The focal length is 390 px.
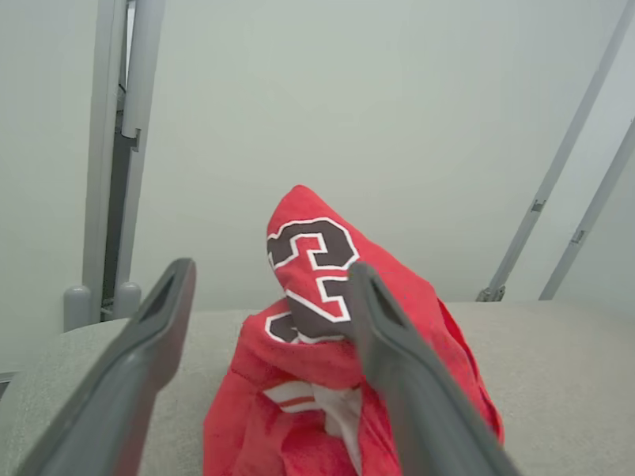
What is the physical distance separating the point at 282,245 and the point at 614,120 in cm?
115.6

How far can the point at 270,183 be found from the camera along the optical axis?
0.685 metres

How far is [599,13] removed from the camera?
953mm

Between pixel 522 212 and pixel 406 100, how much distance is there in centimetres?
60.5

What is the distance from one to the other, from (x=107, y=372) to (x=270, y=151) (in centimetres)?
61.8

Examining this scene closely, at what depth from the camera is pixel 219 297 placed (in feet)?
2.413

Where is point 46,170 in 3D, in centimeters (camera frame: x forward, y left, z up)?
(48.8, 36.7, 9.3)

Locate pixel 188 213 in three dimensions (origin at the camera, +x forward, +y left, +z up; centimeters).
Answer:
(62.8, 21.5, 4.0)

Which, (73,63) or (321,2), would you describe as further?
(321,2)

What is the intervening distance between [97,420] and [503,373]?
0.477m

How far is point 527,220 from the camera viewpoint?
1196 millimetres

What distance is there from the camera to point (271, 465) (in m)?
0.201

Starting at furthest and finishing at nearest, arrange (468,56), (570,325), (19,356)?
(468,56), (570,325), (19,356)

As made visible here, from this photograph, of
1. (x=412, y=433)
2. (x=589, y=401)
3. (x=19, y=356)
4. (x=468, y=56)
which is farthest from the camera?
(x=468, y=56)

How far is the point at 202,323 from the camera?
404mm

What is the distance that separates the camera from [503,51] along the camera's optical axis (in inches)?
33.09

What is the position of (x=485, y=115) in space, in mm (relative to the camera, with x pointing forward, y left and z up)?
(899, -365, 270)

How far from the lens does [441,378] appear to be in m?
0.073

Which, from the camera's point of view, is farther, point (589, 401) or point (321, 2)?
point (321, 2)

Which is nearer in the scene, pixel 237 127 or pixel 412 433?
pixel 412 433

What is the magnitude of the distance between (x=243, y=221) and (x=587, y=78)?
0.962 meters

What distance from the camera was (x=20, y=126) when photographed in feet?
1.482

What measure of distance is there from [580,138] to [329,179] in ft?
2.569
